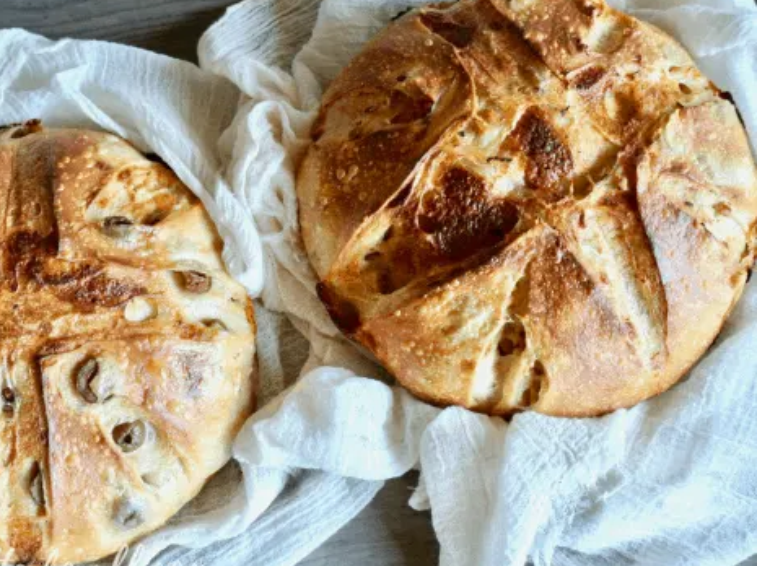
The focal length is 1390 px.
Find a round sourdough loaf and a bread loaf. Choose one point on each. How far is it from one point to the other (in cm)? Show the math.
Round sourdough loaf: pixel (528, 202), depth ~ 71.1 cm
Bread loaf: pixel (33, 347), depth ~ 70.6 cm
Gap across the image ~ 26.3 cm
Depth gap = 71.1 - 70.6 = 0.5 cm
Distance = sqrt(gap across the image**2 + depth gap**2) = sqrt(26.3**2 + 0.5**2) = 26.3 cm
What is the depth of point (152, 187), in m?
0.753
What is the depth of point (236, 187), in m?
0.758
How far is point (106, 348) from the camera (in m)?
0.712
